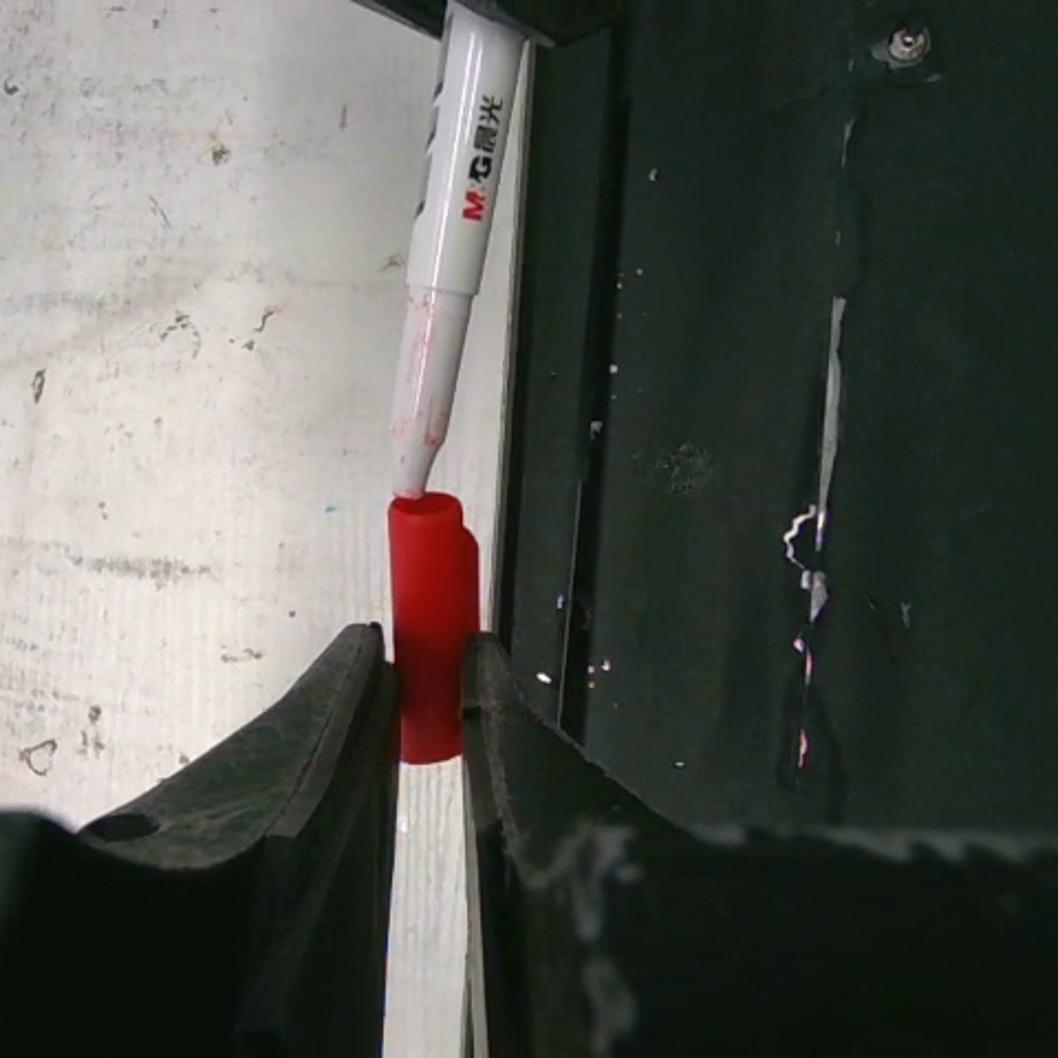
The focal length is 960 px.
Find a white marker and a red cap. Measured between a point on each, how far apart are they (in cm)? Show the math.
White marker: pixel (472, 104), depth ≈ 11.9 cm
Red cap: pixel (433, 545), depth ≈ 13.7 cm
Difference in the image plane ≈ 5.5 cm
Depth difference = 13.7 − 11.9 = 1.8 cm
Straight-line distance = √(difference in the image plane² + depth difference²) = √(5.5² + 1.8²) = 5.8 cm
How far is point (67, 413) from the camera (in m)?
0.313
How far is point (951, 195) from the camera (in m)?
0.260
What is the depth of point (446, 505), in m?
0.137
